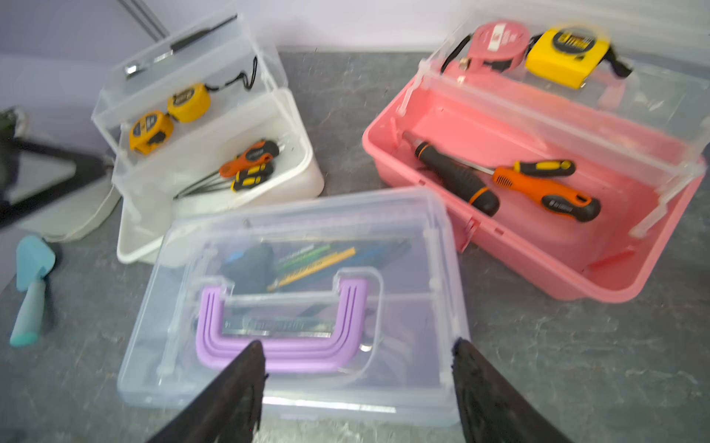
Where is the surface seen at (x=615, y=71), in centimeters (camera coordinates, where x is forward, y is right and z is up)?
(23.6, 24.8, 12.9)

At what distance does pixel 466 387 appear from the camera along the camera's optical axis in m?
0.085

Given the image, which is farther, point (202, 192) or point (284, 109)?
point (202, 192)

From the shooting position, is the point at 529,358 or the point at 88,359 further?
the point at 88,359

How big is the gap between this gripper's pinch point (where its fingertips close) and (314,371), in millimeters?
81

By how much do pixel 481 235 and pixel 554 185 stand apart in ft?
0.330

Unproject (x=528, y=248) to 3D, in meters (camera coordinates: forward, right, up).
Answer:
(0.209, 0.146, -0.025)

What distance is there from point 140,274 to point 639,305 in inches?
24.36

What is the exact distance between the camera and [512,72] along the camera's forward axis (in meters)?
0.274

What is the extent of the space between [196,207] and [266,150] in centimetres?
14.9

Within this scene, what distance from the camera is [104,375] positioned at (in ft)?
1.087

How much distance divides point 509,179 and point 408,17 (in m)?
0.311

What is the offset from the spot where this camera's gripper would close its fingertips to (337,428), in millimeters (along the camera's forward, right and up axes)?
(154, -19, -147)

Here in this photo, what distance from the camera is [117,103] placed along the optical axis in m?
0.351

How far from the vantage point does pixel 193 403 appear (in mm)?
66

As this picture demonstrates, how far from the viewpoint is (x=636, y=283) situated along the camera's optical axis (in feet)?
0.579

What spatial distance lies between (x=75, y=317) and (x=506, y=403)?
1.883ft

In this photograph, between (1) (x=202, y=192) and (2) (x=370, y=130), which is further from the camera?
(1) (x=202, y=192)

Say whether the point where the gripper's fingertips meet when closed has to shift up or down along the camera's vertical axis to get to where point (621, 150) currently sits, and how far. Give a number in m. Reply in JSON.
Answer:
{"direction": "up", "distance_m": 0.100}

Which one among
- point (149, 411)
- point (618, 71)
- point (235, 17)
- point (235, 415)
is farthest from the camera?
point (235, 17)

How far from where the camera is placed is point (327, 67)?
0.478m

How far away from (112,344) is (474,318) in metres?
0.476

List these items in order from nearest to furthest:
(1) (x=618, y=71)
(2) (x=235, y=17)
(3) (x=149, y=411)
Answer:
1. (1) (x=618, y=71)
2. (3) (x=149, y=411)
3. (2) (x=235, y=17)

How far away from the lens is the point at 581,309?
0.241 m

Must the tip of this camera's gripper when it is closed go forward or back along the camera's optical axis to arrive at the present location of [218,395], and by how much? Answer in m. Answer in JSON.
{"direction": "back", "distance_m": 0.027}

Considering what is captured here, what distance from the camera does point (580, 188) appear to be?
0.904 ft

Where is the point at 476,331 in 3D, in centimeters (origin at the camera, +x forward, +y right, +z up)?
(25.4, 12.4, -10.9)
